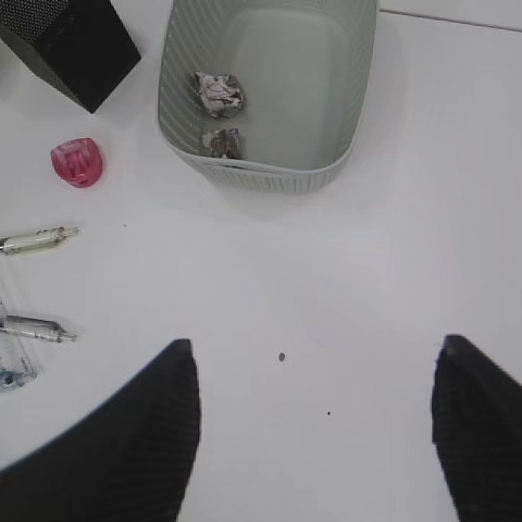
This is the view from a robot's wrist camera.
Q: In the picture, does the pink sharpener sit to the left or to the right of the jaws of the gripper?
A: left
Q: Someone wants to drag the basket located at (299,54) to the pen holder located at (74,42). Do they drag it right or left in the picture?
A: left
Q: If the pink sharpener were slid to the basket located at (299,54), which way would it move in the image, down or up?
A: up
